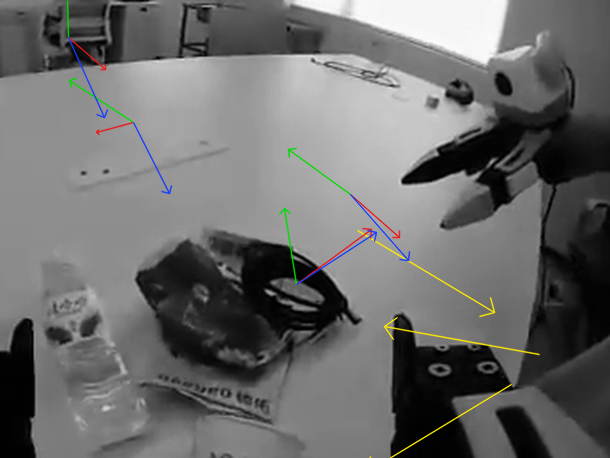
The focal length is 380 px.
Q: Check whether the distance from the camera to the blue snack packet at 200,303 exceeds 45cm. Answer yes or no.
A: No.
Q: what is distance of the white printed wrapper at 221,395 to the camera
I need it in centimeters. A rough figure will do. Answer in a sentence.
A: The depth is 26cm.
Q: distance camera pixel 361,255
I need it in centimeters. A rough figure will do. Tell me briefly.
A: Depth: 48cm.
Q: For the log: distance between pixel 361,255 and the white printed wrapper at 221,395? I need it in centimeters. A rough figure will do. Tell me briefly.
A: About 28cm apart.
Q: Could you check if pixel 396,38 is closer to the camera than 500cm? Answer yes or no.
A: Yes.
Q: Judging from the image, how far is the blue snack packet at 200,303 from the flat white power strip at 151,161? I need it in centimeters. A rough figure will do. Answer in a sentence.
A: It's about 31cm.
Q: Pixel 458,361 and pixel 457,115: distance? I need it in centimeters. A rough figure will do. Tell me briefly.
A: Approximately 144cm.
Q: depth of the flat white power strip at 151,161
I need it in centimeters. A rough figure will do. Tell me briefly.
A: Estimated at 53cm.
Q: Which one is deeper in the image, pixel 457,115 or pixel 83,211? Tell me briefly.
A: Looks like pixel 457,115.
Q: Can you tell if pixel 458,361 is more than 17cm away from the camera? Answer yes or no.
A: No.
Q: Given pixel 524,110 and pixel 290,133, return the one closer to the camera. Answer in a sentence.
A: I'd say pixel 524,110.
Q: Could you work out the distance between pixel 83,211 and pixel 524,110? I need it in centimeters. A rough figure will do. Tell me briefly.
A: ~49cm
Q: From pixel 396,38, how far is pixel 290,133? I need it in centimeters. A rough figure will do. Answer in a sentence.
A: They're about 198cm apart.
